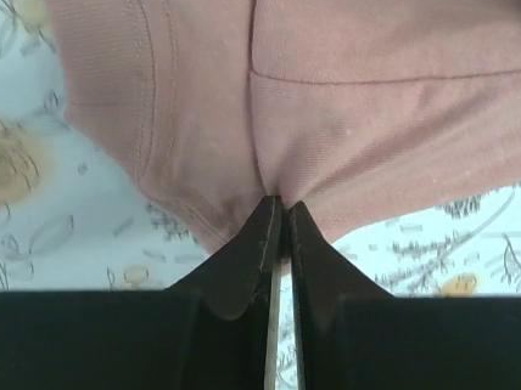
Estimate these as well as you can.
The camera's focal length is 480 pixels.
Is the pointing axis of your fingers within 0.03 m of the cloth seen at (371, 38)? Reply YES or NO.
NO
